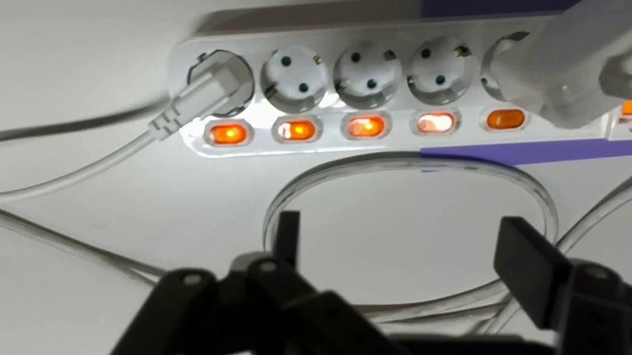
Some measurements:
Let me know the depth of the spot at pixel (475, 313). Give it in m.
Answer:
Estimated at 0.377 m.
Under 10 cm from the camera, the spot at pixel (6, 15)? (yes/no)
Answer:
No
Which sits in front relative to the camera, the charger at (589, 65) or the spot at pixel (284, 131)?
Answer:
The charger at (589, 65) is the nearer one.
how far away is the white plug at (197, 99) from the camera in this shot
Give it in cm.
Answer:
Depth: 24.8 cm.
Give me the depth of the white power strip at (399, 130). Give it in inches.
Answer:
Roughly 11.0 in from the viewpoint.
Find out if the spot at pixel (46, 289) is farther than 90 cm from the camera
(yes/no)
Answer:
No
